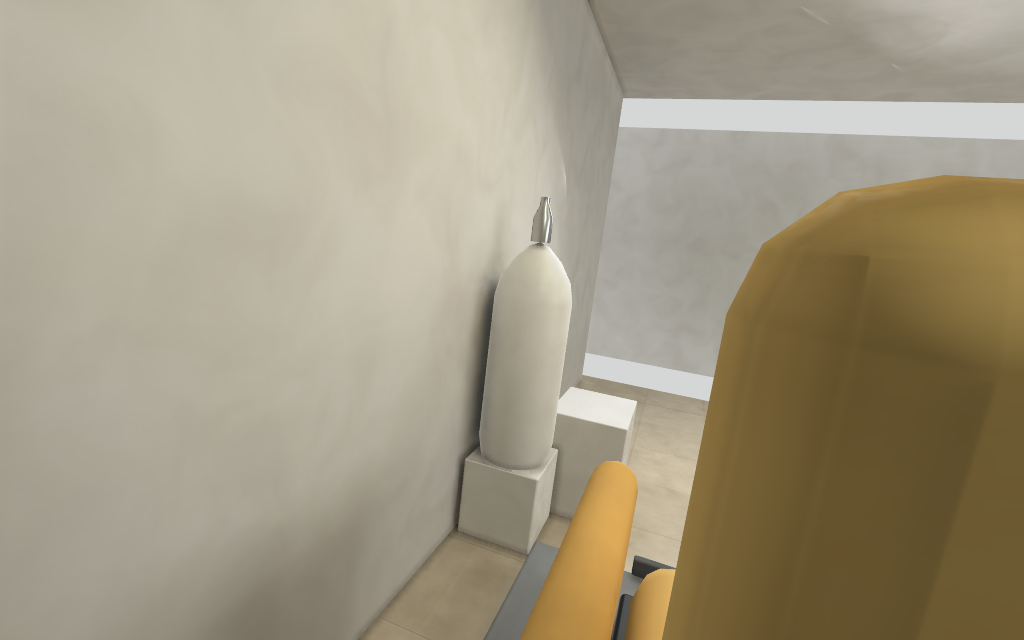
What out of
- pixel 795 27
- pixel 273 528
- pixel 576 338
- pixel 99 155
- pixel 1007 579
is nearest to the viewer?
pixel 1007 579

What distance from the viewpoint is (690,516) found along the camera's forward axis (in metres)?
0.50

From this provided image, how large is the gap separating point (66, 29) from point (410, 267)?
3.484 feet

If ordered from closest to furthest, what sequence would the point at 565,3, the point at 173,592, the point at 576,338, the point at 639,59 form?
1. the point at 173,592
2. the point at 565,3
3. the point at 639,59
4. the point at 576,338

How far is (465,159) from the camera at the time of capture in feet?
6.37

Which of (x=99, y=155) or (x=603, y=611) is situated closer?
(x=99, y=155)

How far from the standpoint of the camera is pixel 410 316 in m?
1.74

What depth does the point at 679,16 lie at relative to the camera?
3.27 meters

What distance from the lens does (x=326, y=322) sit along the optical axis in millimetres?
1327

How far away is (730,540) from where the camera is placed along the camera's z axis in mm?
419

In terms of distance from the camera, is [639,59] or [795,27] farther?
[639,59]

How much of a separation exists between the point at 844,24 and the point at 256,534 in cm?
429.2

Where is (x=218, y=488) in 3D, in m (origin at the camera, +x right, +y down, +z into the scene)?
(-0.682, 0.392, 1.083)

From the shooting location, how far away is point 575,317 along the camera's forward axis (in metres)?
4.64

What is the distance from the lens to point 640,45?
3.80 m

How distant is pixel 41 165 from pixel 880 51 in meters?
4.71

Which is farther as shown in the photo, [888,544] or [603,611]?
[603,611]

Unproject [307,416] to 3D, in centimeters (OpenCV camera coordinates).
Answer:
(-57.9, 27.3, 131.9)

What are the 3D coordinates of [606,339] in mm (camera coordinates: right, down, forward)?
(1400, 289, 6904)

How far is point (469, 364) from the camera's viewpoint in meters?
2.34

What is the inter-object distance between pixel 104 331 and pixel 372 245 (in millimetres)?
750

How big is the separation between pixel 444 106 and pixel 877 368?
1.70m

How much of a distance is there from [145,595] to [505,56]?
224.7cm
